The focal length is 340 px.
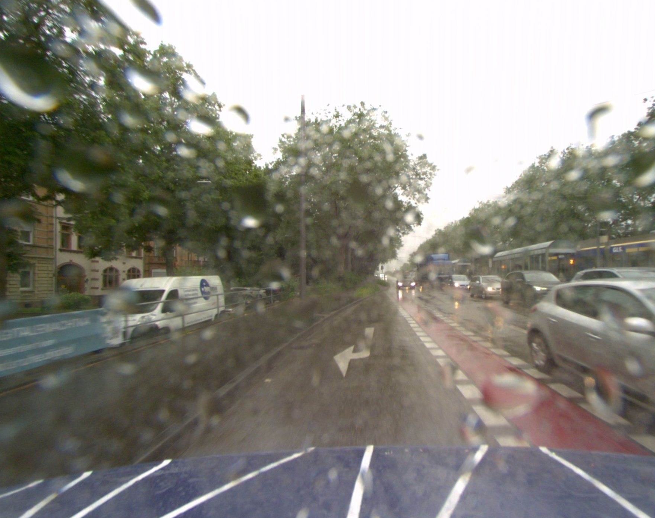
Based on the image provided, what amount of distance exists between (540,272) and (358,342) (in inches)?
640

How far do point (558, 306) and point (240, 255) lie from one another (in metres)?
28.9

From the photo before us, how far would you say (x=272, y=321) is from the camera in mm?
11920

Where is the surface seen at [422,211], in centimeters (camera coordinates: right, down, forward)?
(1194, -582, 4062)

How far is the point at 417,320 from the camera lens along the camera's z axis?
1212 cm

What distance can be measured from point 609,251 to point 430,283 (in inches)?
776

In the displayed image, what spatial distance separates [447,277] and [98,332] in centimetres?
3108

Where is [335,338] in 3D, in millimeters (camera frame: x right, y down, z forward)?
(272, 2153, 9067)

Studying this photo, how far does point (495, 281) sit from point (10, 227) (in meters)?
24.9

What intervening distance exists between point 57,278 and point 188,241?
55.3ft

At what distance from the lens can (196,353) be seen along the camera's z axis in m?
7.20

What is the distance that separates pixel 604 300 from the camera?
12.2 feet

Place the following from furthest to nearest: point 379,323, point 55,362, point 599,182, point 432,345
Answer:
point 599,182
point 379,323
point 432,345
point 55,362

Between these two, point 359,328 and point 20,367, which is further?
point 359,328

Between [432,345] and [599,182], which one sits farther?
[599,182]

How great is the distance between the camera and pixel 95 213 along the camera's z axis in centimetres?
1368

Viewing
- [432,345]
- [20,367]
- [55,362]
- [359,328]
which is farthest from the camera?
[359,328]

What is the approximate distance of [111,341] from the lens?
661cm

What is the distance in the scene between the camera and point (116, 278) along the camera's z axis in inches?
1525

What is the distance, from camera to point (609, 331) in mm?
3566

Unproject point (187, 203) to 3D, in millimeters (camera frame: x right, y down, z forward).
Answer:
(-8296, -3307, 22196)

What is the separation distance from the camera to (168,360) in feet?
22.2

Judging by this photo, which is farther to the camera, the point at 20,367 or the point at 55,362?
the point at 55,362
